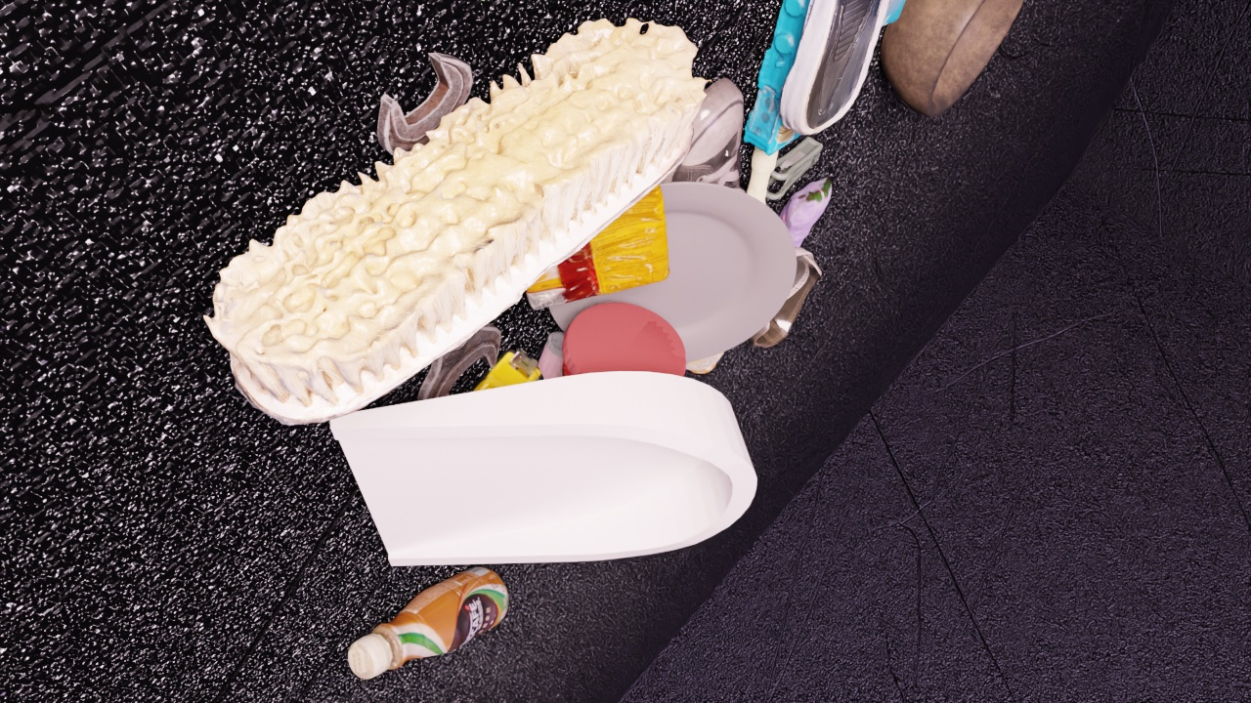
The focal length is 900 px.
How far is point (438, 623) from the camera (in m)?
0.761
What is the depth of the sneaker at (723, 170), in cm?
67.6
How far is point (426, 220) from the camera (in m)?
0.391
